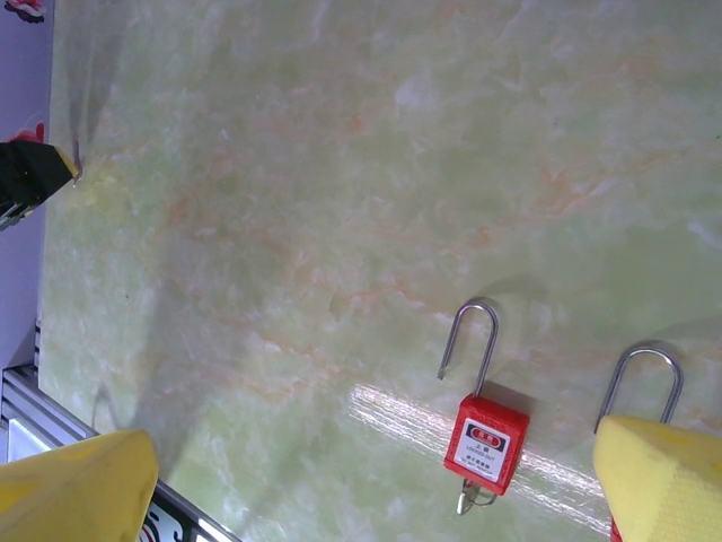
[request] Could you estimate how far the key at pixel (468, 497) is from the camera?
[reply] I'd say 28.4 cm.
[request] Looking at this photo, what's the depth of point (284, 369)?
[reply] Around 36.0 cm.
[request] Distance, the key at pixel (468, 497) to point (147, 211)?
[reply] Estimated: 38.7 cm.
